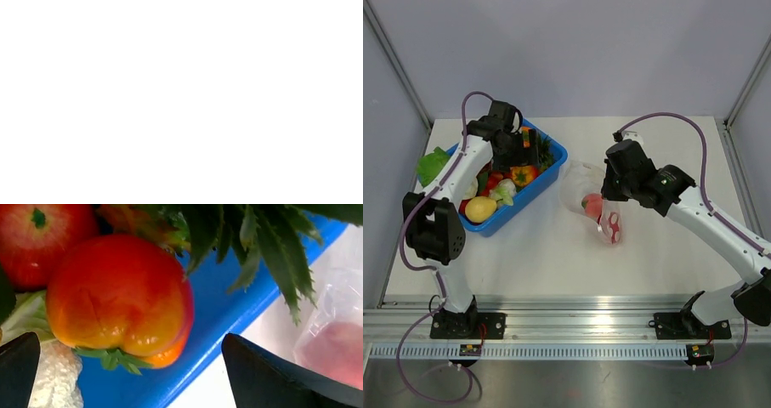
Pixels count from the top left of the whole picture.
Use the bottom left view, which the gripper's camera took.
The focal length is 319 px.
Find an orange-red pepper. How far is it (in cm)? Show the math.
Pixel: (118, 299)
Opposite edges: (49, 282), (192, 306)
Span in pixels = √((192 - 49)² + (306 - 282)²) = 145 px
Physical span ≈ 7.3 cm
Distance = focal length · physical span / span in pixels = 319 · 7.3 / 145 = 16.1 cm
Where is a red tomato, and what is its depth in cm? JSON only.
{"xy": [36, 225], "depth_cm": 18.7}
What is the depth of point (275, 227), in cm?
13.2
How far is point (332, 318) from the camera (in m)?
0.350
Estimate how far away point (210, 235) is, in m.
0.145
